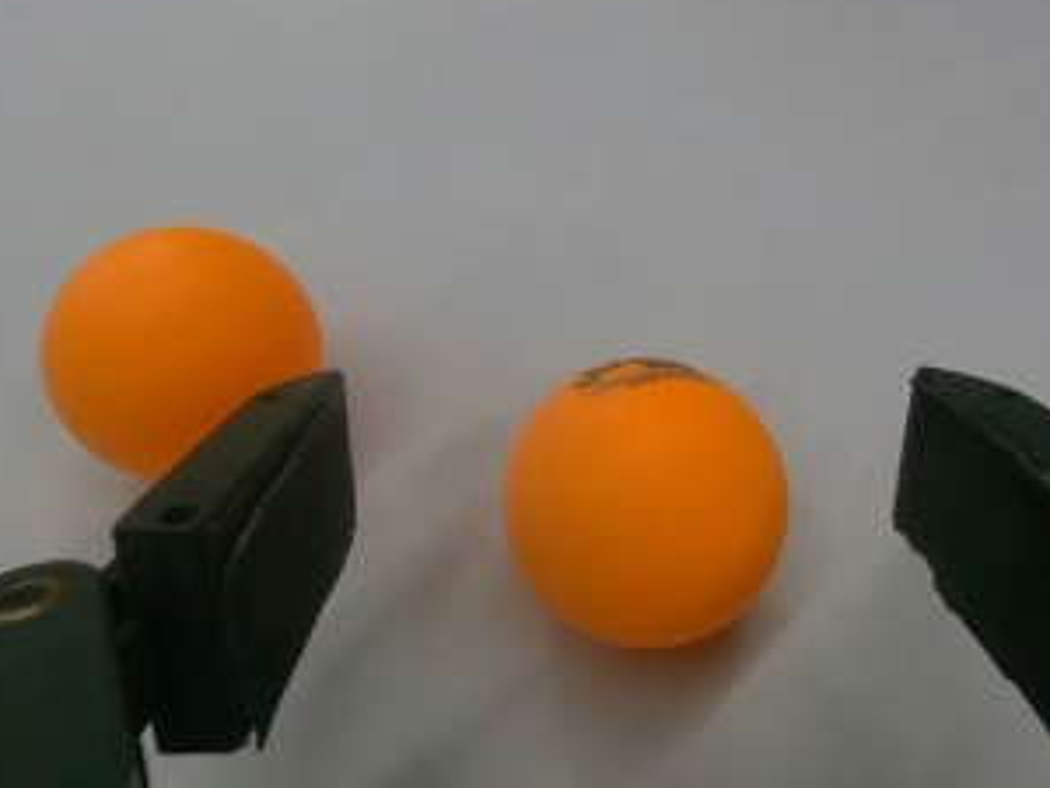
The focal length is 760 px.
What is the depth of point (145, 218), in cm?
16.9
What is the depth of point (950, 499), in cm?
8.4
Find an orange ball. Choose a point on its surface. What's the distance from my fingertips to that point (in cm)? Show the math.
Where the fingertips would meet: pixel (614, 418), depth ≈ 11.4 cm
Orange ball: pixel (645, 495), depth ≈ 9.2 cm
Forward = object depth - fingertip depth = 9.2 - 11.4 = -2.2 cm
Right of the fingertips ≈ 0.2 cm
Down from the fingertips ≈ 0.8 cm
Straight-line distance = √(forward² + right² + down²) = √((-2.2)² + 0.2² + 0.8²) = 2.3 cm
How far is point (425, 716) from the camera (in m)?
0.108
